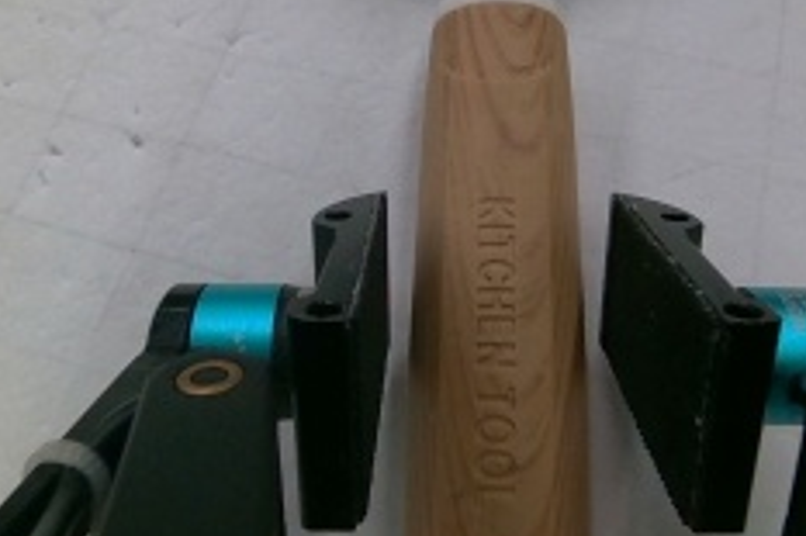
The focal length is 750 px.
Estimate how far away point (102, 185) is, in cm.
12.7
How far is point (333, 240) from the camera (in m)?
0.088
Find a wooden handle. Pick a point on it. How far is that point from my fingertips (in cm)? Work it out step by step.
Where the fingertips would meet: pixel (489, 271), depth ≈ 11.4 cm
Wooden handle: pixel (499, 420), depth ≈ 8.5 cm
Forward = object depth - fingertip depth = 8.5 - 11.4 = -2.9 cm
Right of the fingertips ≈ -0.1 cm
Down from the fingertips ≈ 1.5 cm
Straight-line distance = √(forward² + right² + down²) = √((-2.9)² + (-0.1)² + 1.5²) = 3.3 cm
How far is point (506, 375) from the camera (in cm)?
8.3
